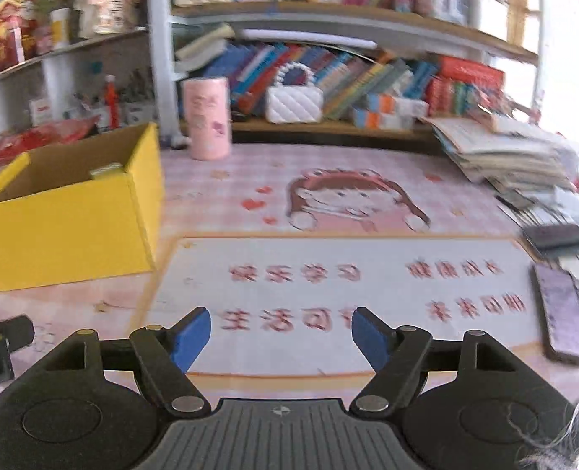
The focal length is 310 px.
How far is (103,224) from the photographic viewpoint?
273 mm

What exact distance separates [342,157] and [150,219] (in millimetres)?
424

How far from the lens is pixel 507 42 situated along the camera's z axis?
1.719ft

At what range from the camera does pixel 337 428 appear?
0.05 m

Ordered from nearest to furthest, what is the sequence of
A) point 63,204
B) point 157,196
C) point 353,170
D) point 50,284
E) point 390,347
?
point 390,347 < point 63,204 < point 50,284 < point 157,196 < point 353,170

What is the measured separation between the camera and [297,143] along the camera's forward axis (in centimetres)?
71.8

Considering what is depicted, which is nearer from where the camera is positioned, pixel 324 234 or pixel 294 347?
pixel 294 347

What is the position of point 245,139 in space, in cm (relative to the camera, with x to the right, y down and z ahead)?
(-10.7, -23.1, 73.0)

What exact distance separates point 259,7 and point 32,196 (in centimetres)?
57.5

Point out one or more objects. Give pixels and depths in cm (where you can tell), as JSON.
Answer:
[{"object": "smartphone", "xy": [563, 316]}, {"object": "pink cylindrical canister", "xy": [207, 117], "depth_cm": 55.3}, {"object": "pink checked cloth", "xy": [333, 195], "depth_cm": 48.6}]

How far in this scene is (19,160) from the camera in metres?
0.35

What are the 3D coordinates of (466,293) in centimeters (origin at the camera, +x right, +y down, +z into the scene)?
(19.9, 6.4, 30.6)

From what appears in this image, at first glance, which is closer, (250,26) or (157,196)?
(157,196)

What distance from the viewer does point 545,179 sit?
1.625 ft

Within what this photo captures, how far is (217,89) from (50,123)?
0.60 metres

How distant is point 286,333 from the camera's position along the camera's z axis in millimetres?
265

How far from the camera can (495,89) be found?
0.66m

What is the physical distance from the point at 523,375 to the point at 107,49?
1.20m
